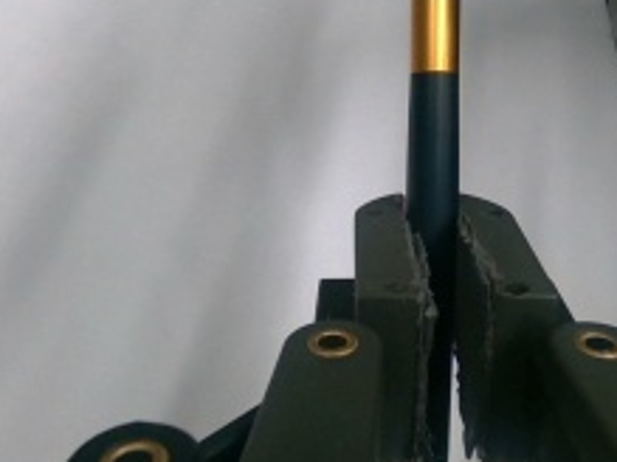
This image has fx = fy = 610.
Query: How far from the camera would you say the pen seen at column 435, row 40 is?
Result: ~97 millimeters
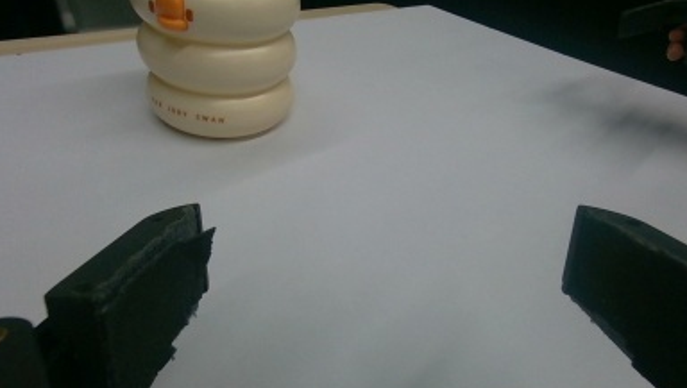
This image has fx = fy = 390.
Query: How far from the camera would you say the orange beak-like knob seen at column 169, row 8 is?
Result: ~210 millimeters
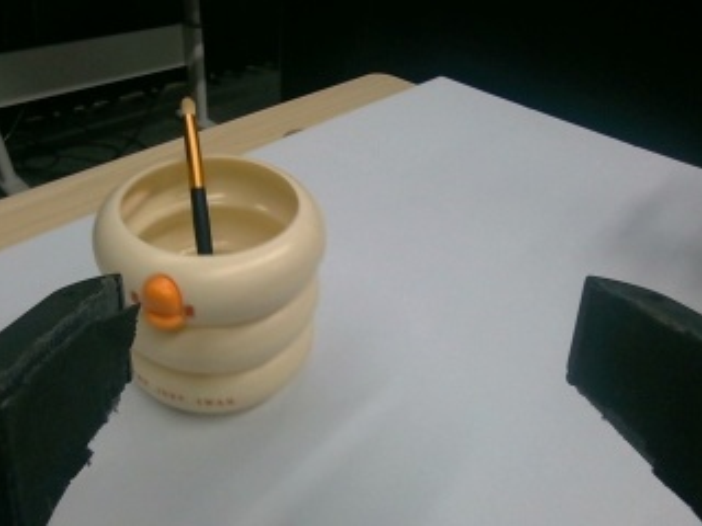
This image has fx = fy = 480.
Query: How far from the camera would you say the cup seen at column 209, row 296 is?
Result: ~181 millimeters
